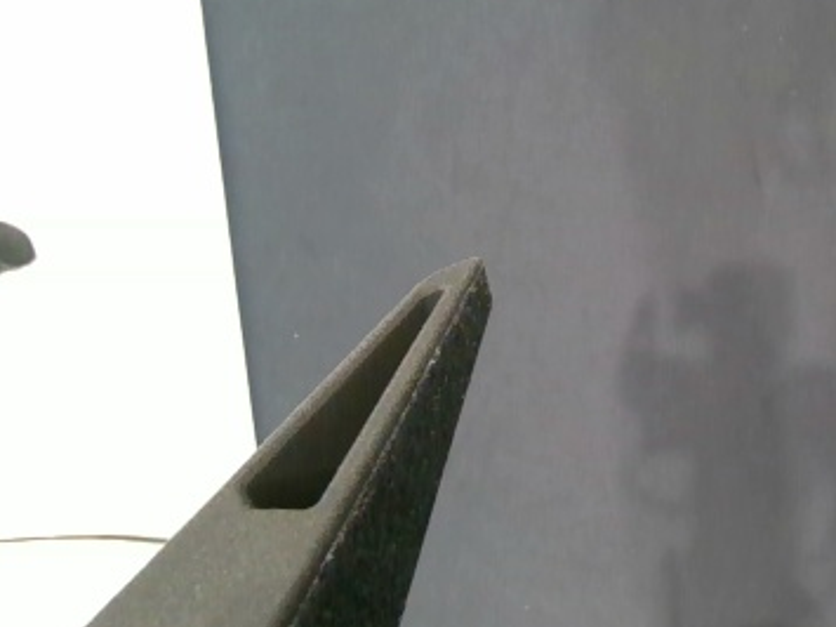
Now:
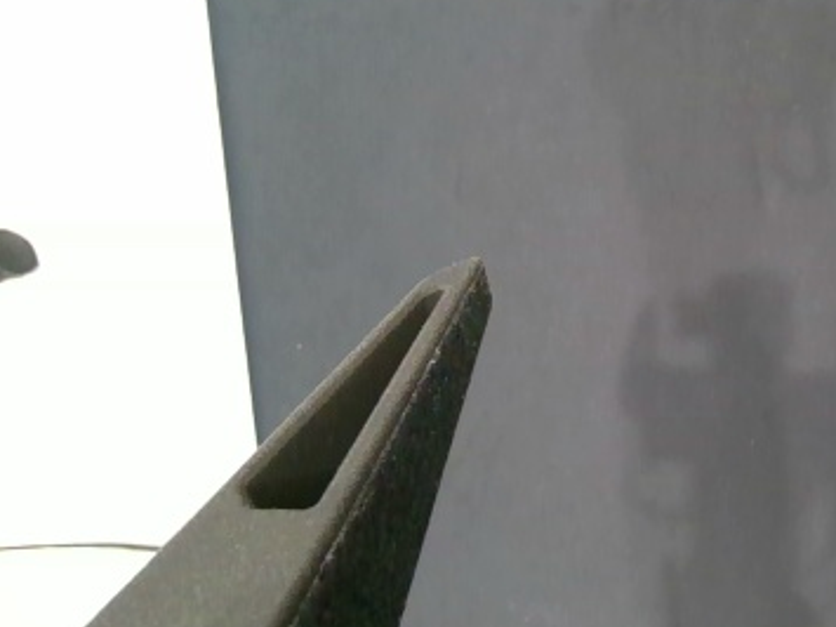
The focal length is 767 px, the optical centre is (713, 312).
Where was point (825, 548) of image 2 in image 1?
[824, 536]
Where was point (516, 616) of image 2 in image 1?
[516, 605]
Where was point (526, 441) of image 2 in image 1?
[524, 431]
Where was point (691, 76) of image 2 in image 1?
[687, 63]
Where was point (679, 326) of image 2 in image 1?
[677, 314]
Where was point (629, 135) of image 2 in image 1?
[626, 122]
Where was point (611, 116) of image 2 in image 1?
[607, 103]
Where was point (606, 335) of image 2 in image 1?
[604, 324]
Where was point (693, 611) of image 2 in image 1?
[692, 600]
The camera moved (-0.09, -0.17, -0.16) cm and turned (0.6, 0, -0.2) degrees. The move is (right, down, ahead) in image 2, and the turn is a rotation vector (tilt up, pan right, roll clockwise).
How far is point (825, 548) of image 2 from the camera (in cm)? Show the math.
Same point in image 1: (824, 536)
Lens distortion: small
Without the rotation = (824, 536) rotated by (-0.6, 0, 0.2) degrees = (824, 545)
Parallax in y = 545 − 548 = -3 px, too small to triangulate
Depth by eye ≈ 41.5 cm
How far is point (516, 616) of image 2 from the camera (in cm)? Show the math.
Same point in image 1: (516, 605)
Lens distortion: small
Without the rotation = (516, 605) rotated by (-0.6, 0, 0.2) degrees = (514, 614)
Parallax in x = 514 − 516 = -2 px, too small to triangulate
Depth by eye ≈ 42.2 cm
